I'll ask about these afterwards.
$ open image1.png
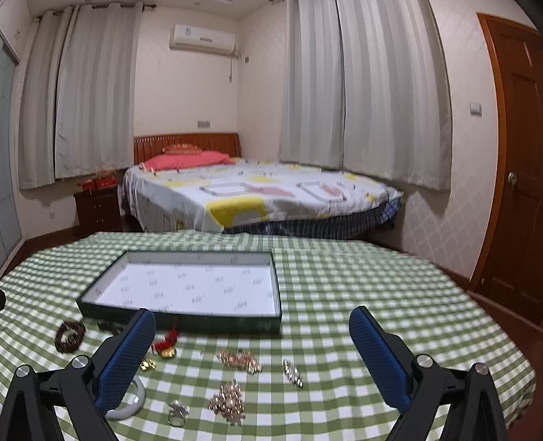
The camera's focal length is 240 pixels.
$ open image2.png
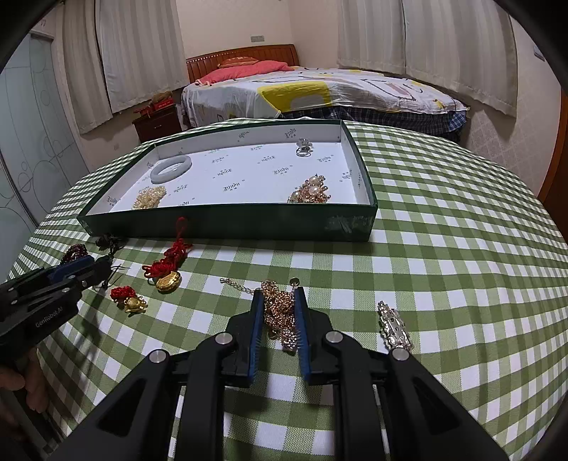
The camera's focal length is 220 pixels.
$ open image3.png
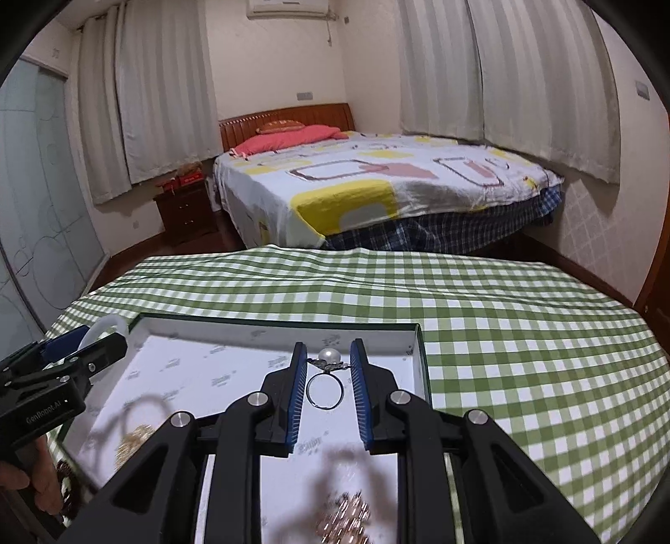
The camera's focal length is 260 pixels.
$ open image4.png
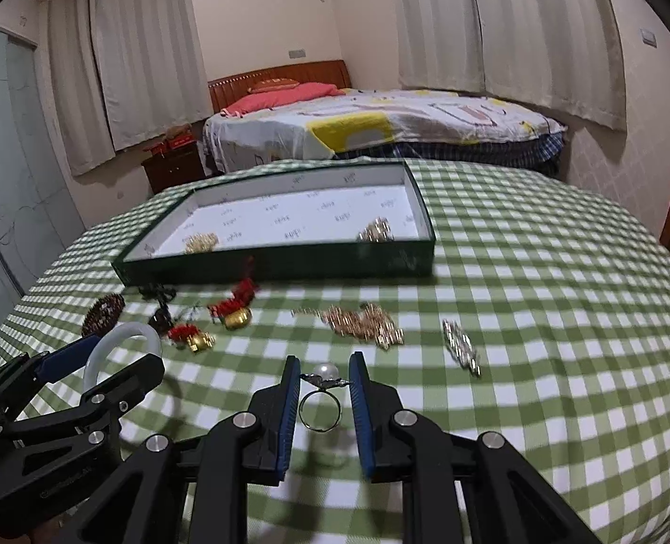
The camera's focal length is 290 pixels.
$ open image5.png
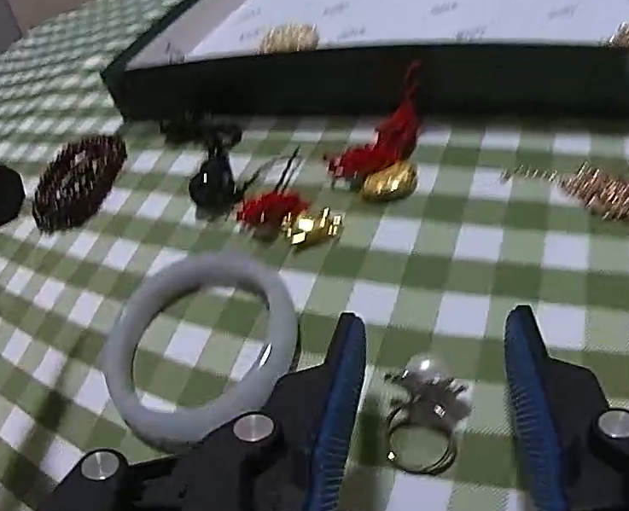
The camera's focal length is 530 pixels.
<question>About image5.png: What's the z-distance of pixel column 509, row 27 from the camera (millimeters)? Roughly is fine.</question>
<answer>255 millimetres</answer>
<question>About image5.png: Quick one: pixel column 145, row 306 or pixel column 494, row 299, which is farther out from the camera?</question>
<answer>pixel column 145, row 306</answer>
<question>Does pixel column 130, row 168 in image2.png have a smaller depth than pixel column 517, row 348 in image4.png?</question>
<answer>no</answer>
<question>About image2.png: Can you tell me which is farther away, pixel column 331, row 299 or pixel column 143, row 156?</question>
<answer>pixel column 143, row 156</answer>
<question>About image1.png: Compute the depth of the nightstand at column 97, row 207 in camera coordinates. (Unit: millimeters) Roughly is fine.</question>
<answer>1845 millimetres</answer>
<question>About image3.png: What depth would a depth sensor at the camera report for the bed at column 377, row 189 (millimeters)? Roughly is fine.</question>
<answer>483 millimetres</answer>
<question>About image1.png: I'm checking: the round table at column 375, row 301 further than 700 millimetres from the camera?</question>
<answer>no</answer>
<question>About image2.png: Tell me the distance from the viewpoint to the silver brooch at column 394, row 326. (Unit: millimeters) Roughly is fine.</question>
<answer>108 millimetres</answer>
